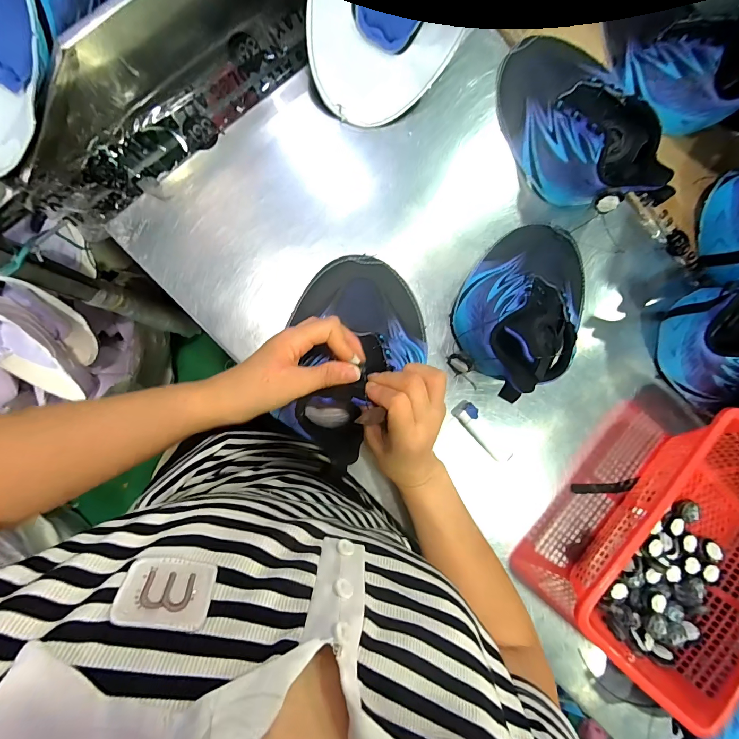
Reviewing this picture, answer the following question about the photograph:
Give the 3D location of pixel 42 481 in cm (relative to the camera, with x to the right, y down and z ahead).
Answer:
(-22.8, 7.8, 25.6)

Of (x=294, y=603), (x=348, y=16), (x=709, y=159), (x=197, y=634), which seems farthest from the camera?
(x=709, y=159)

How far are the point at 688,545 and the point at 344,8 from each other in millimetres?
732

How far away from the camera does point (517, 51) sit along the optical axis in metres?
0.443

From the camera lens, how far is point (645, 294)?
0.463 m

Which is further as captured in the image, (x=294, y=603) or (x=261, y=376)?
(x=261, y=376)

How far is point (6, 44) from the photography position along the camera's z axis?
31.8 cm

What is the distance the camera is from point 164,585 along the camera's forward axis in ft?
0.580

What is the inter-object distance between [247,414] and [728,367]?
0.526m

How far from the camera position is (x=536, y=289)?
392 millimetres

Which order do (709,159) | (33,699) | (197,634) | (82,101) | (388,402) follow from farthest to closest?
(709,159) > (82,101) > (388,402) > (197,634) > (33,699)

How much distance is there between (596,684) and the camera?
45.8cm

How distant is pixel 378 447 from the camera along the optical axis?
330 mm

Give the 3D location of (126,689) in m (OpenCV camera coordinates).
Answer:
(-0.097, 0.127, 0.146)

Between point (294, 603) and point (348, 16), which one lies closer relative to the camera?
point (294, 603)

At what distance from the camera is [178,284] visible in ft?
1.256

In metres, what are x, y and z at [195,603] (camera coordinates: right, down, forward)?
(-0.084, 0.113, 0.176)

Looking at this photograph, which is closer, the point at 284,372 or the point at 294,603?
the point at 294,603

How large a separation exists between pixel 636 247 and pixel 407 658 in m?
0.526

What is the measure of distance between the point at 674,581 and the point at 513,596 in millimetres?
264

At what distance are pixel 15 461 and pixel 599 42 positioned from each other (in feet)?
2.398

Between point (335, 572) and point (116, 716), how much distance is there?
11.2 cm

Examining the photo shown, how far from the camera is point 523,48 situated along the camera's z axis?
0.442m
